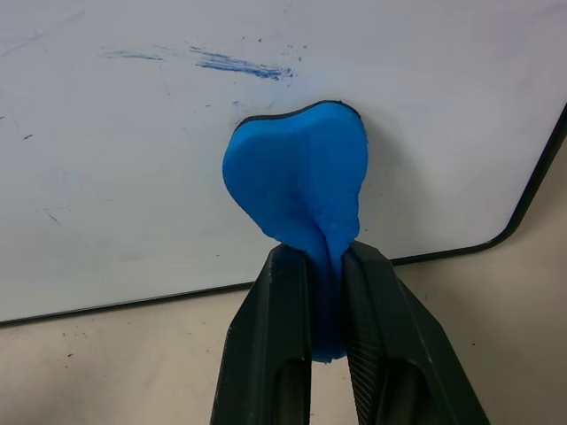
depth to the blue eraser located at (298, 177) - 81 millimeters
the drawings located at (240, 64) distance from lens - 79 millimeters
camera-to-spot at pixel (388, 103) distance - 86 millimeters
